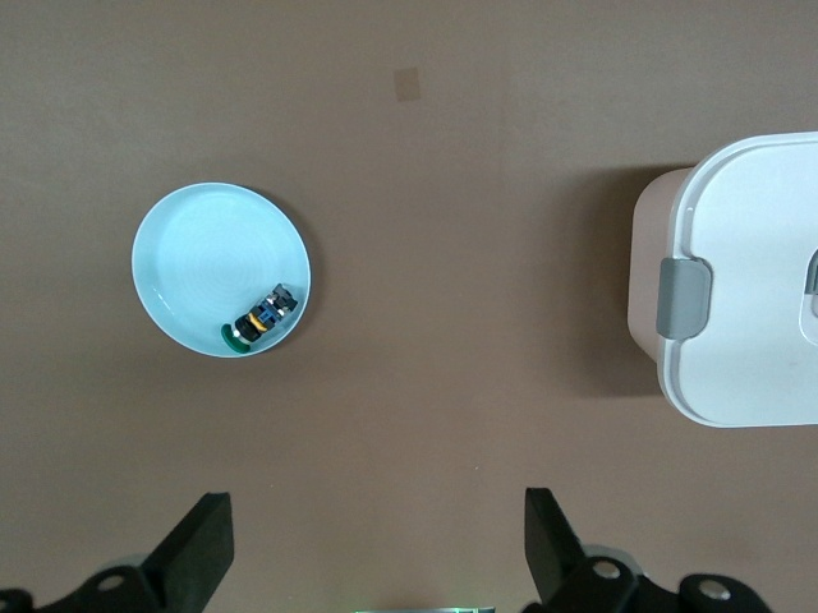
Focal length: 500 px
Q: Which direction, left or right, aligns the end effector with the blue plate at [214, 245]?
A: left
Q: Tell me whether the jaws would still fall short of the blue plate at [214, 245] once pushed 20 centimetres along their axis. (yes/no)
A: yes
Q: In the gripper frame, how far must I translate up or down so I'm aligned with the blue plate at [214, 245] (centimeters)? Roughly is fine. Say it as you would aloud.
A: up ten centimetres
